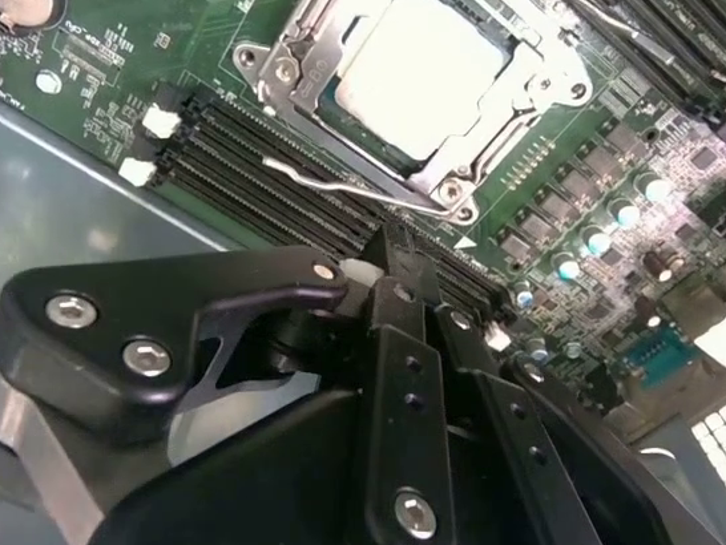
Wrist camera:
| the surface at x=491, y=227 → the surface at x=28, y=380 length | 17 cm |
| the thin silvery cpu cover at x=318, y=48 → the surface at x=201, y=275 length | 10 cm |
| the surface at x=552, y=45 → the flat silver-tan square cpu at x=422, y=63 length | 4 cm |
| the surface at x=362, y=176 → the surface at x=290, y=237 length | 4 cm |
| front-most of the flat silver-tan square cpu at x=422, y=63, the surface at x=28, y=380 | The surface at x=28, y=380 |
| the thin silvery cpu cover at x=318, y=48 camera range | 16 cm |
| closest between the surface at x=552, y=45 and the surface at x=290, y=237 | The surface at x=552, y=45 |
